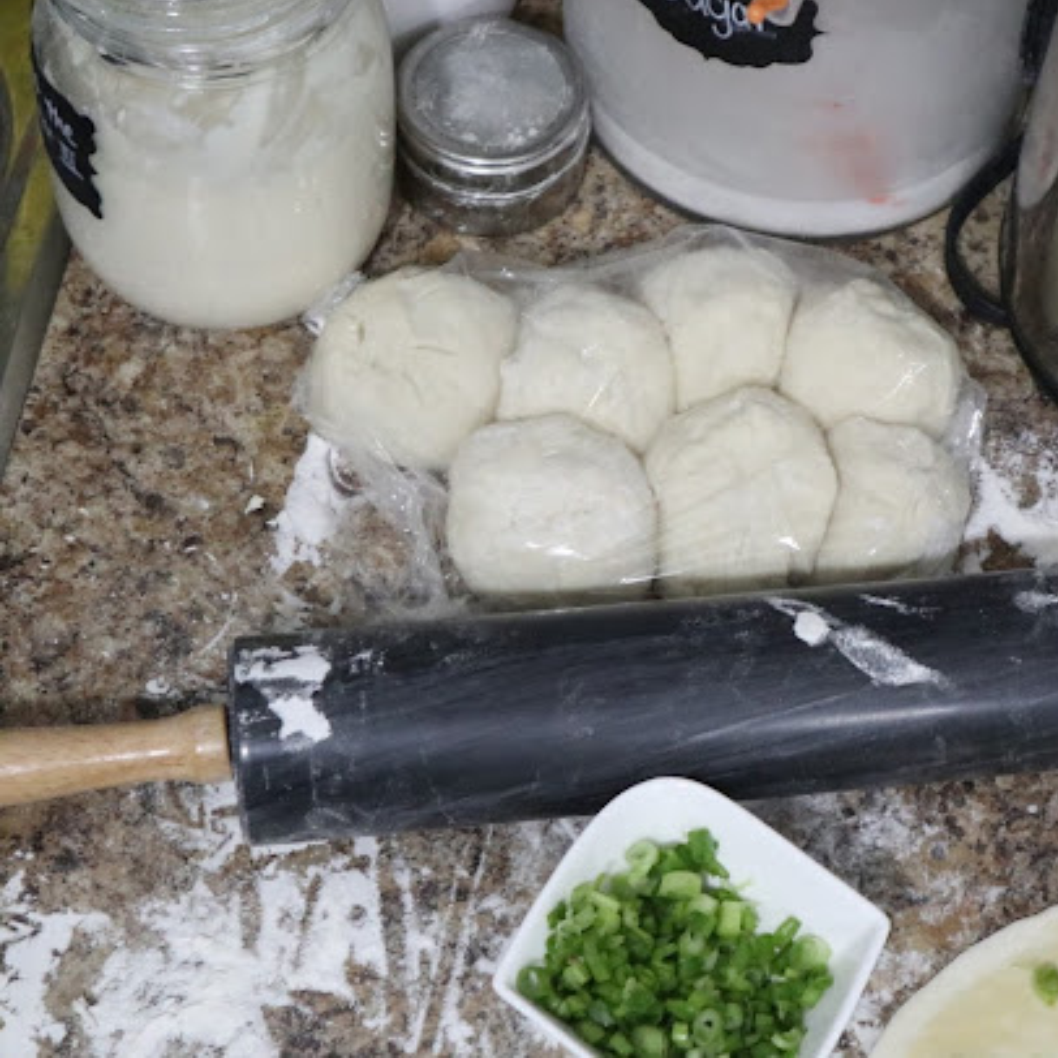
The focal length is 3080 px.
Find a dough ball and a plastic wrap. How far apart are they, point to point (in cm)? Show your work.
Dough ball: at (410, 366), depth ~ 92.2 cm
Plastic wrap: at (647, 420), depth ~ 93.2 cm
Offset in the image plane ~ 7.2 cm
Depth offset = 93.2 - 92.2 = 1.0 cm
Straight-line distance = sqrt(offset in the image plane**2 + depth offset**2) = sqrt(7.2**2 + 1.0**2) = 7.3 cm
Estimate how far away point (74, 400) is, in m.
0.951
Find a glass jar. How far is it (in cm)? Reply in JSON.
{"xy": [491, 126], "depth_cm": 97.5}
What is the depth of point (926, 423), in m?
0.947
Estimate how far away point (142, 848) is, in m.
0.876
